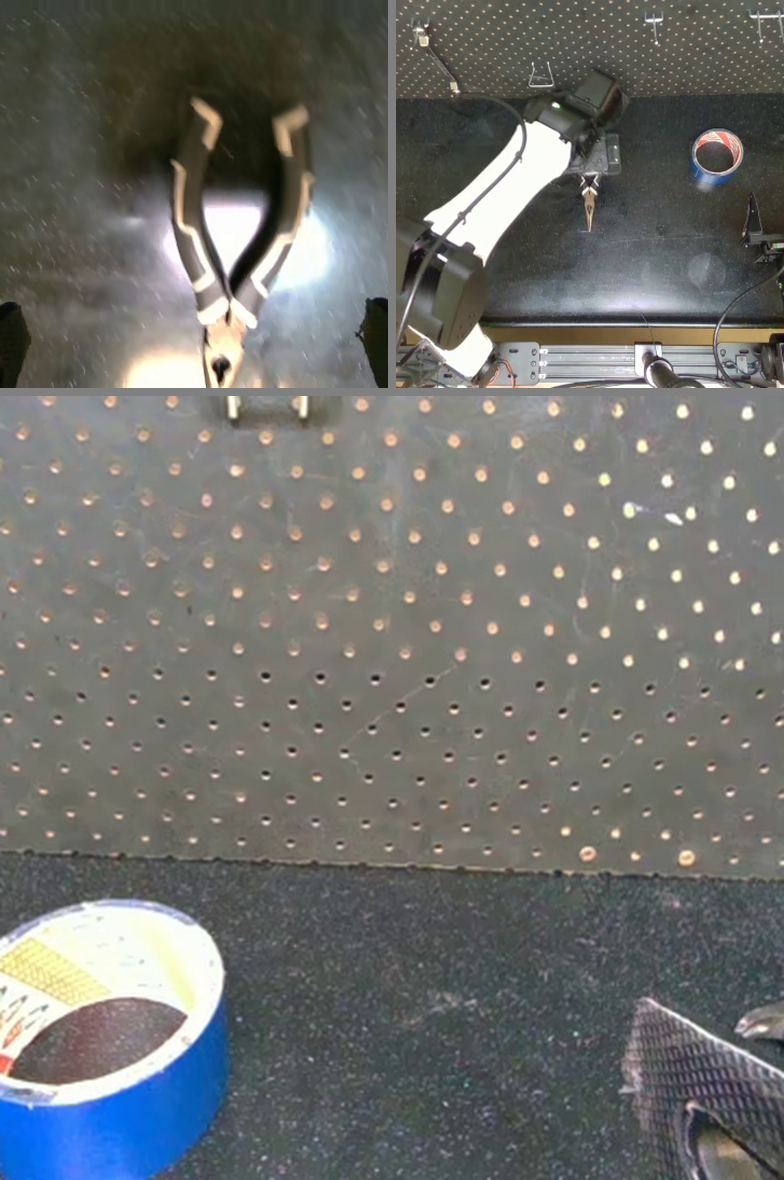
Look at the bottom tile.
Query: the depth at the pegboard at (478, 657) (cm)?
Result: 33.2cm
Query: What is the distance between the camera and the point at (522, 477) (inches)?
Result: 11.8in
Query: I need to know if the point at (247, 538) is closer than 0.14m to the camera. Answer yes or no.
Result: No
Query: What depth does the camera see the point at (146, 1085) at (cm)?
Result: 20.5cm
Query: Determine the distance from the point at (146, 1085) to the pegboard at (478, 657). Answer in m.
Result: 0.225m
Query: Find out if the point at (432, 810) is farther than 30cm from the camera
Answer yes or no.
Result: Yes
